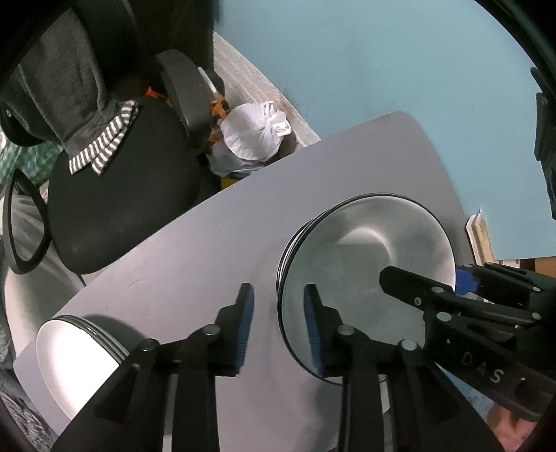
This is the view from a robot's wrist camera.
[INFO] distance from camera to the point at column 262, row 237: 206 mm
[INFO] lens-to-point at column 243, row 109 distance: 562 mm
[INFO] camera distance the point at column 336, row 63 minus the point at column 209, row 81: -197 mm
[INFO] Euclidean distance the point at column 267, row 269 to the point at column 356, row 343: 140 mm
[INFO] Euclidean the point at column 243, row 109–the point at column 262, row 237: 531 mm
